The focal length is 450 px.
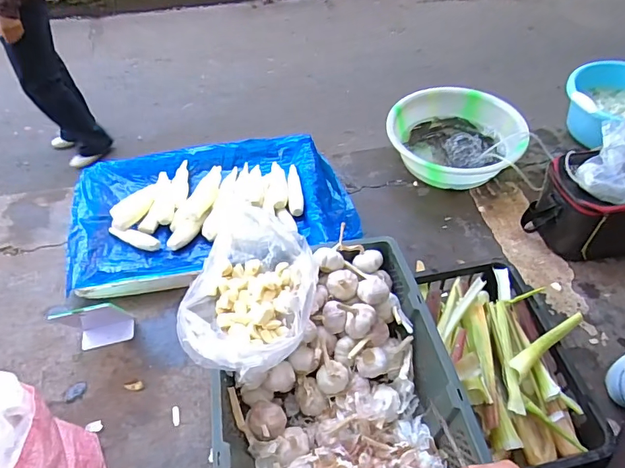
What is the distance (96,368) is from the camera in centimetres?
99.4

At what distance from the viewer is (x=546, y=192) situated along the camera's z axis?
1.10 meters

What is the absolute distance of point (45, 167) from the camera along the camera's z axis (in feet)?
8.15

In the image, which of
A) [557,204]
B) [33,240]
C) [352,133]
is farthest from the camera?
[352,133]

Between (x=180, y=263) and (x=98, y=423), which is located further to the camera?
(x=180, y=263)

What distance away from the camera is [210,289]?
73.9cm

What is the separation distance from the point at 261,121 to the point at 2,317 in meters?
1.80

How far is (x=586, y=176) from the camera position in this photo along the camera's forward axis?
3.286 ft

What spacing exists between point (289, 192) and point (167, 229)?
0.33m

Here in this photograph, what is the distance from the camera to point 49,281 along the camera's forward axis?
3.764 ft

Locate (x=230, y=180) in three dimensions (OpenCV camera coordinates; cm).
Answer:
(-22.6, -15.0, 126.9)

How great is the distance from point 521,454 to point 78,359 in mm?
907

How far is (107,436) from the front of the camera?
892 millimetres

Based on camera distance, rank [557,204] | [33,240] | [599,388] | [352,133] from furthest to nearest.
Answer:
[352,133], [33,240], [557,204], [599,388]

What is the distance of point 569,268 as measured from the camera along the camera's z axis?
107.5 cm

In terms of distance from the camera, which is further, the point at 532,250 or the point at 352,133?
the point at 352,133

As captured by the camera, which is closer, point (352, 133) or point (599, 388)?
point (599, 388)

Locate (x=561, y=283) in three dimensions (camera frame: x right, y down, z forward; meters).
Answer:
(0.600, 0.120, 1.049)

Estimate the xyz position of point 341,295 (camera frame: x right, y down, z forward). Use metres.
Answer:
(0.051, 0.107, 0.783)

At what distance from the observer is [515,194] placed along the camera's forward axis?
1255 mm

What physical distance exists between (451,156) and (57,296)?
110.5 cm

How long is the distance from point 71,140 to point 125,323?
1969mm

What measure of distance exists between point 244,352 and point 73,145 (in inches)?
95.17
